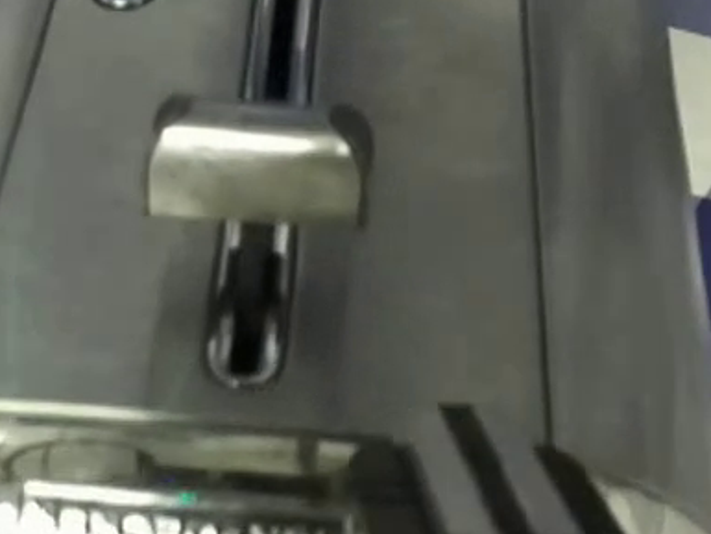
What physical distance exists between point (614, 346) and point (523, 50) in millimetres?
59

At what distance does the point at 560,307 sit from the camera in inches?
7.82

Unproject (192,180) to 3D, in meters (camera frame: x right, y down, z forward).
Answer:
(-0.022, -0.012, 0.181)

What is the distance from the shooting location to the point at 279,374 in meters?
0.18

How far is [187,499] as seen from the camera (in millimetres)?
177

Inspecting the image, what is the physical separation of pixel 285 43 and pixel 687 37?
0.13 m

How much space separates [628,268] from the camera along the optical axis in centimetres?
21.0

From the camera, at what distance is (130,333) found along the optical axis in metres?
0.19

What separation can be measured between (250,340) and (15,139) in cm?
5.6

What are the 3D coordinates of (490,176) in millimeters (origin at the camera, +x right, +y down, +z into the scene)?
(20, -14, 212)

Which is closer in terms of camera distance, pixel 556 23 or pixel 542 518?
pixel 542 518

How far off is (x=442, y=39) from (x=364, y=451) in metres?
0.09

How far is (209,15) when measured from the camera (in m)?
0.23

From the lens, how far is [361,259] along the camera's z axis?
0.649ft

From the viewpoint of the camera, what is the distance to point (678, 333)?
0.21 metres

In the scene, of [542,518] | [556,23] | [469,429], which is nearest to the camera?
[542,518]

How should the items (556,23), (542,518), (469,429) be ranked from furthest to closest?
(556,23) → (469,429) → (542,518)

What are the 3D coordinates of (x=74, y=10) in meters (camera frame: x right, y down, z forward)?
(-0.048, -0.044, 0.232)

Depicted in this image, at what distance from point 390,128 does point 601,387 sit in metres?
0.05

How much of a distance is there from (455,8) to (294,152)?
0.229 feet

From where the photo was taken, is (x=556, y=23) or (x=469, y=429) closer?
(x=469, y=429)

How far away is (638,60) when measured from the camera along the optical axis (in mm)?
248
